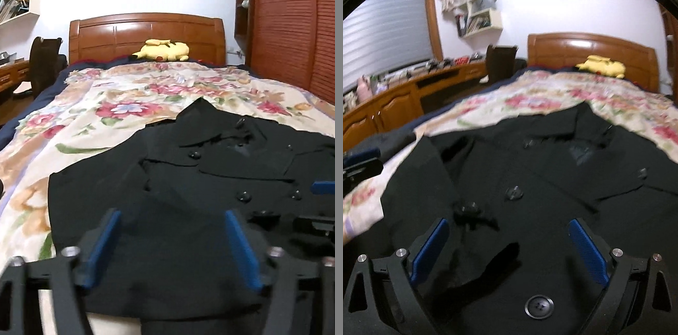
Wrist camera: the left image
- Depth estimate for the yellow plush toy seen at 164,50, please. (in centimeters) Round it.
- Around 126 cm.
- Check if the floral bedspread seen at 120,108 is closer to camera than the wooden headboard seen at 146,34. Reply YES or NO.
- YES.
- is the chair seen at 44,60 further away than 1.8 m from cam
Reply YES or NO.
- NO.
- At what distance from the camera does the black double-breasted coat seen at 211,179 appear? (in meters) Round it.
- Around 0.27 m.
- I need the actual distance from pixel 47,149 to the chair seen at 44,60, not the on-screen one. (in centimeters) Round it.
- Around 86 cm.
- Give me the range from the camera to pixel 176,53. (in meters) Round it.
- Around 1.28 m.
